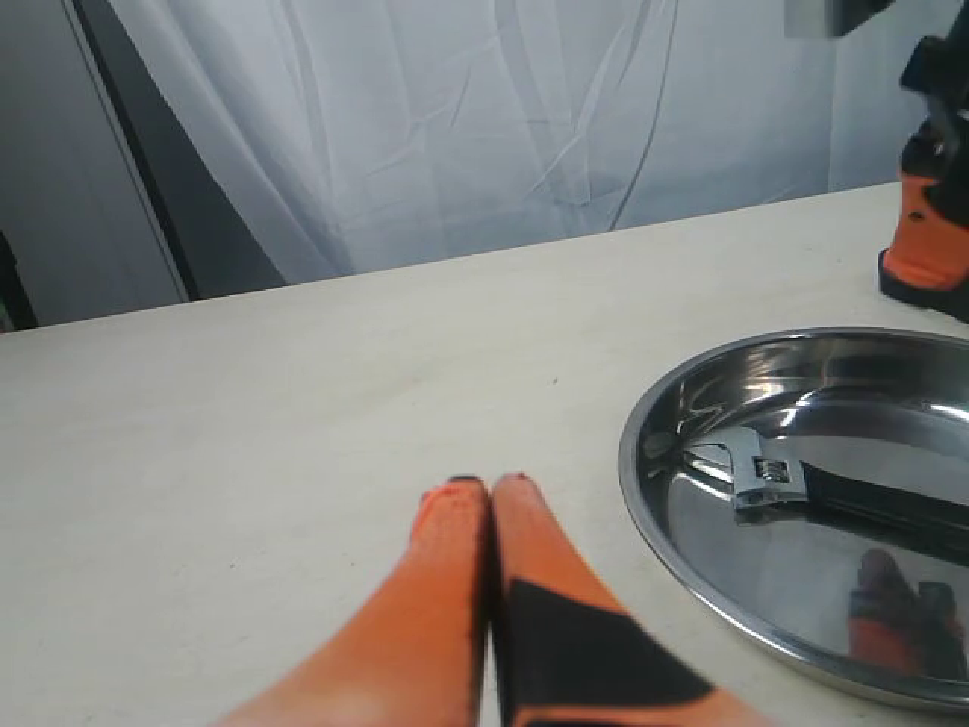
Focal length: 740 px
<question>How far are you from the bowl at pixel 665,502? Measure from the fingertips.
[a] 17.9 inches
[b] 11.1 inches</question>
<answer>[b] 11.1 inches</answer>
<question>How far are you from the wrench at pixel 766,471? Measure from the fingertips.
[a] 1.6 inches
[b] 11.7 inches
[c] 3.1 inches
[d] 6.1 inches</question>
<answer>[b] 11.7 inches</answer>
